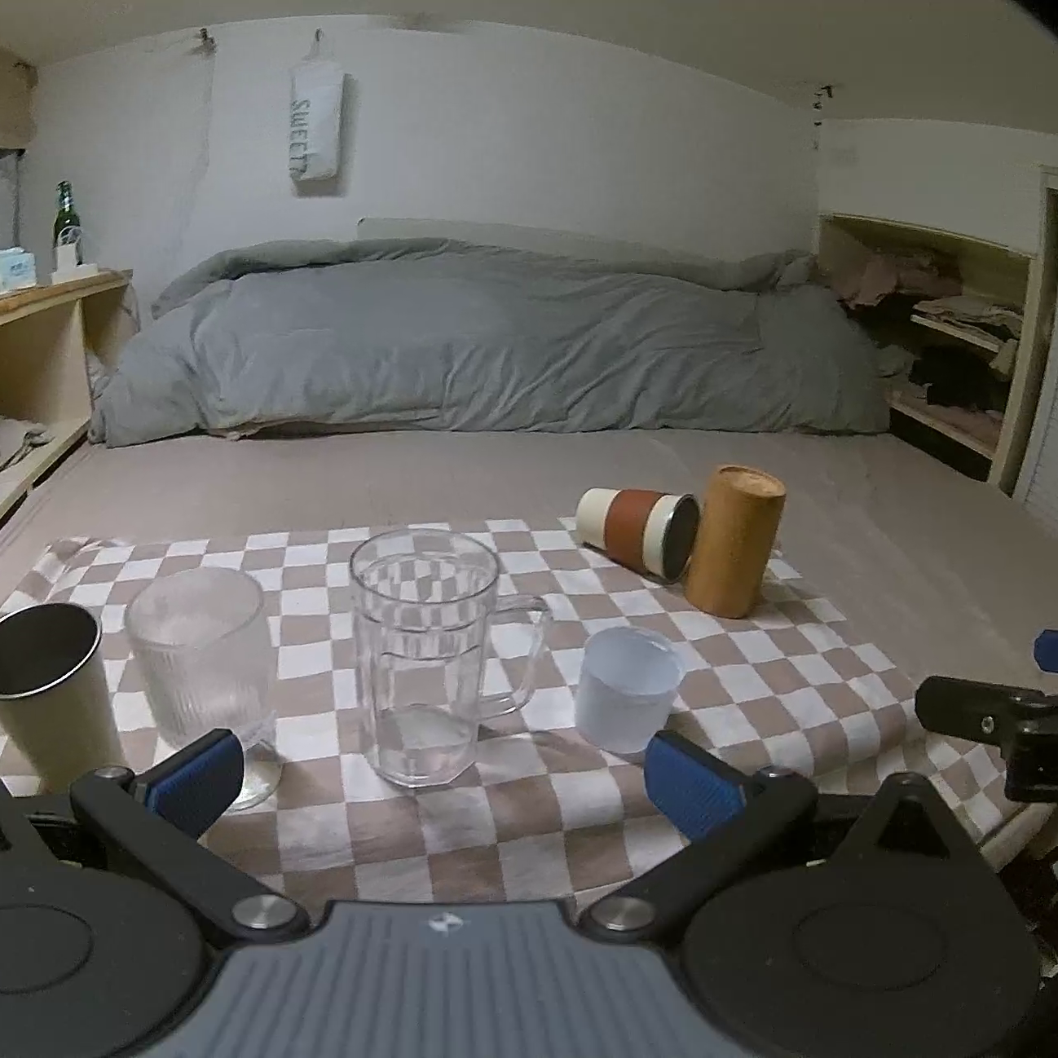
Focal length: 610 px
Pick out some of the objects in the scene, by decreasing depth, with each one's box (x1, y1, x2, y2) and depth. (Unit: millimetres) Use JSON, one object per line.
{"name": "wooden shelf", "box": [888, 390, 995, 460], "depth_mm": 1291}
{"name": "gray blanket", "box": [93, 240, 888, 446], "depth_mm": 1112}
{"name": "green glass bottle", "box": [54, 181, 82, 262], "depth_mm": 1015}
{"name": "white hanging bag", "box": [289, 31, 344, 182], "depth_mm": 962}
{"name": "white and brown cup", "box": [576, 488, 700, 583], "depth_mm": 511}
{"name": "brown wooden cylinder", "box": [685, 465, 786, 619], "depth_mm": 445}
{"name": "translucent white plastic cup", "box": [575, 627, 685, 756], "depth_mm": 390}
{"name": "clear glass mug", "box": [350, 529, 552, 788], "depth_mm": 276}

